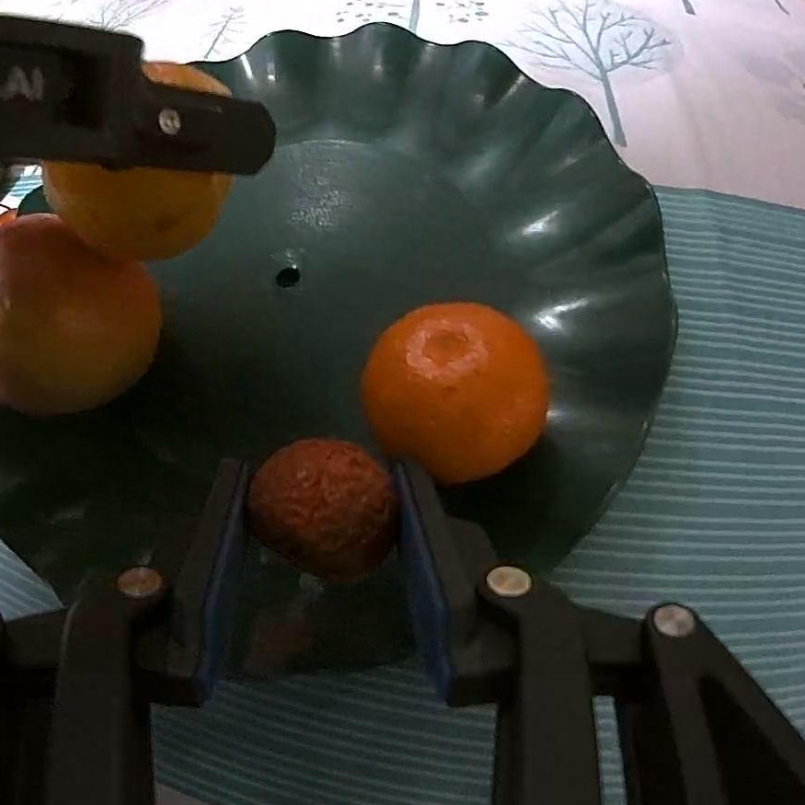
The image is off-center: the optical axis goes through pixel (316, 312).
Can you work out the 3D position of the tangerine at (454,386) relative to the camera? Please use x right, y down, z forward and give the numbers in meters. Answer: (0.029, 0.013, 0.121)
